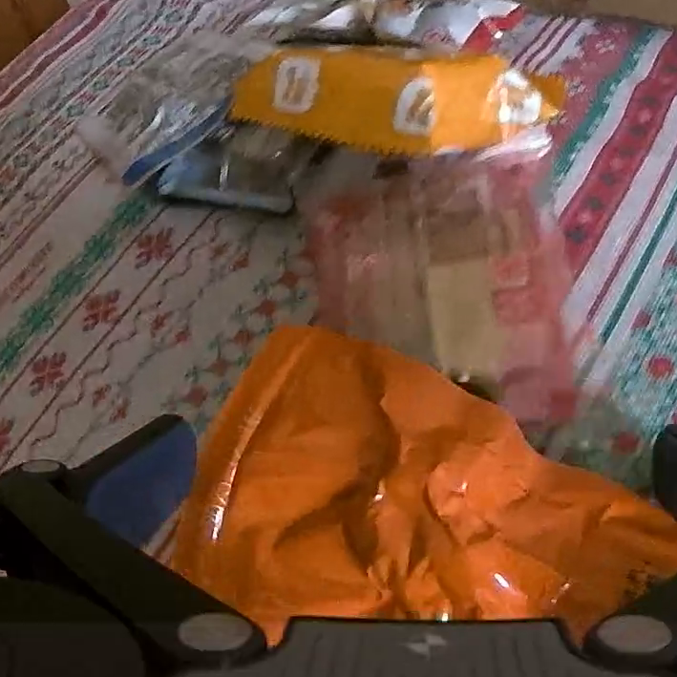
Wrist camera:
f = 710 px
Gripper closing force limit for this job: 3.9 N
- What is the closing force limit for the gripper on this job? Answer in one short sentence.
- The closing force limit is 3.9 N.
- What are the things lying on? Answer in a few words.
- A patterned cloth with festive-looking stripes
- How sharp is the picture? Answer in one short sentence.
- The picture is rather soft, with blur on the items farther back.
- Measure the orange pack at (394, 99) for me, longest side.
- roughly 100 mm
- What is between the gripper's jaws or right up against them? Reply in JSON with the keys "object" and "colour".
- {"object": "crinkled shiny packet", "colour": "orange"}
